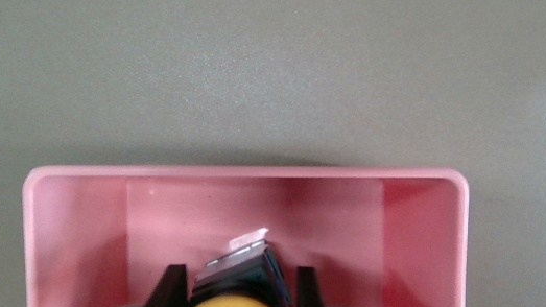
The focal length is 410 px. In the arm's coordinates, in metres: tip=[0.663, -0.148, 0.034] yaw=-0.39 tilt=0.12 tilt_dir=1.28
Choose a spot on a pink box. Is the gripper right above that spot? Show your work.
Pink box: pixel (246, 173)
Going straight down, the gripper lands at: (243, 290)
Error right in the picture ≈ 0.003 m
Error up in the picture ≈ 0.050 m
Picture right, in the arm's axes = (cos(yaw), sin(yaw)) = (cos(-0.39), sin(-0.39)) = (0.925, -0.380)
Picture up, in the arm's axes = (-sin(yaw), cos(yaw)) = (0.380, 0.925)
Move = error right × picture right + error up × picture up = 0.003 × (0.925, -0.380) + 0.050 × (0.380, 0.925) = (0.022, 0.045) m
Target = tip + move = (0.663, -0.148) + (0.022, 0.045) = (0.685, -0.103) m
Distance to move = √(0.022² + 0.045²) = 0.050 m
Lined up (within 0.02 m)? 0.050 ≥ 0.02, so no
